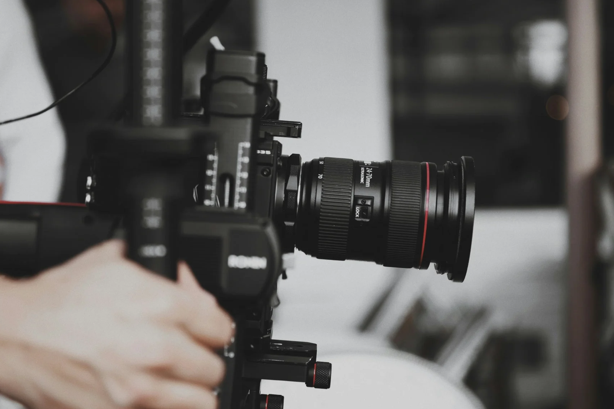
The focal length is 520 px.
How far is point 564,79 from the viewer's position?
222 cm

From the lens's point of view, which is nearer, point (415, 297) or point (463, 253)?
point (463, 253)

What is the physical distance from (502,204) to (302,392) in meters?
1.72

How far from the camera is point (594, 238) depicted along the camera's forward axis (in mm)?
1743

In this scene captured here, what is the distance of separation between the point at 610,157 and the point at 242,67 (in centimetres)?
209

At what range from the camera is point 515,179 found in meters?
2.23

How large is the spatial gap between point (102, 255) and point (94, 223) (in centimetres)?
13

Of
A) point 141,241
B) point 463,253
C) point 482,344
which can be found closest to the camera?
point 141,241

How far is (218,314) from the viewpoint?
12.1 inches

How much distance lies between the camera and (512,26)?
2222mm

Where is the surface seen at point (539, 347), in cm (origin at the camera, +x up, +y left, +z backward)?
(-59, -96, -215)

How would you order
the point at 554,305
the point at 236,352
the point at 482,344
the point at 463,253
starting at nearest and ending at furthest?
the point at 236,352
the point at 463,253
the point at 482,344
the point at 554,305

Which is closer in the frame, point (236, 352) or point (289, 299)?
point (236, 352)

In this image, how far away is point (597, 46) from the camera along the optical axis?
1.77 m

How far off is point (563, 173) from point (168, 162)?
87.7 inches

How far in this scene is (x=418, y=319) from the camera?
1949mm

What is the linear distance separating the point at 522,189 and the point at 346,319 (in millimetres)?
930

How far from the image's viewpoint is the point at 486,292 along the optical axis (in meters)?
2.17

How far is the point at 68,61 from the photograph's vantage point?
1.85 meters

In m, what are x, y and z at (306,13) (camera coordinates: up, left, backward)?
(0.76, 0.00, -2.06)

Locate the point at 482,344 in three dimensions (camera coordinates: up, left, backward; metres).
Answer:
(-0.48, -0.61, -1.80)

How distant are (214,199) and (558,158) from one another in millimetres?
2200

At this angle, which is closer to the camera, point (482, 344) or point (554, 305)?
point (482, 344)
